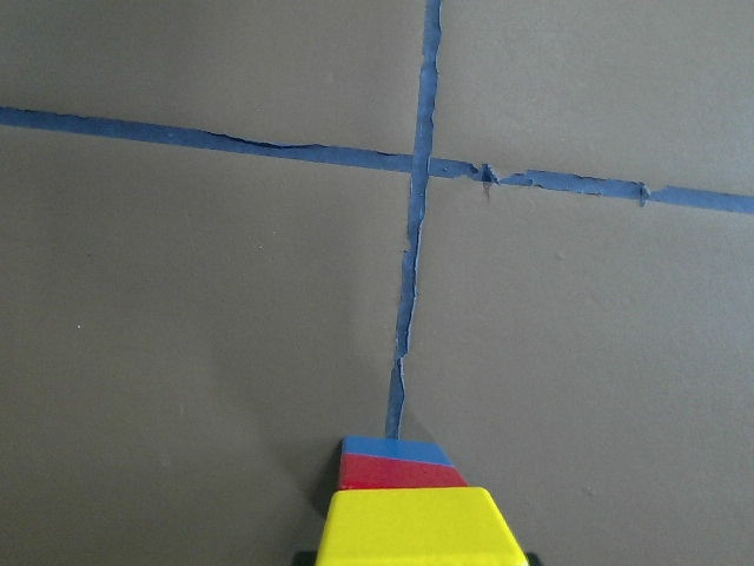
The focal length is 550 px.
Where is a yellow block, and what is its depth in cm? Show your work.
Location: (432, 525)
Opposite edges: (325, 526), (507, 526)
Size in the image = 507 − 325 = 182 px
Real size ≈ 5.0 cm
Distance from the camera = focal length × real size / size in the image = 550 × 5.0 / 182 = 15.1 cm
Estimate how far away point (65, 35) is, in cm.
29.0
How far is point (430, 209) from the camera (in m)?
0.30
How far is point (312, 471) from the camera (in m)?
0.28
